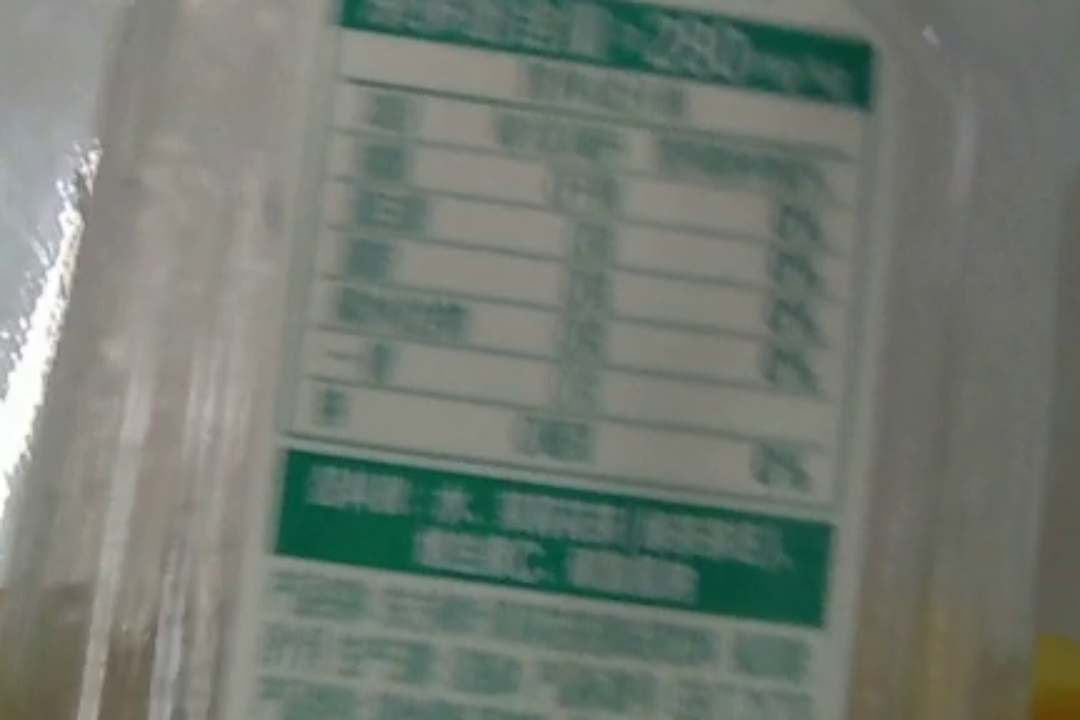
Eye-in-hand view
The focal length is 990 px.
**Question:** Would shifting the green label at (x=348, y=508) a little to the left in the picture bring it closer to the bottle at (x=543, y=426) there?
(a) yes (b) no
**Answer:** b

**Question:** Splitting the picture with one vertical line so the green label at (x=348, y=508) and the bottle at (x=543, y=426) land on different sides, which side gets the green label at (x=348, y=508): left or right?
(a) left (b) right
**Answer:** a

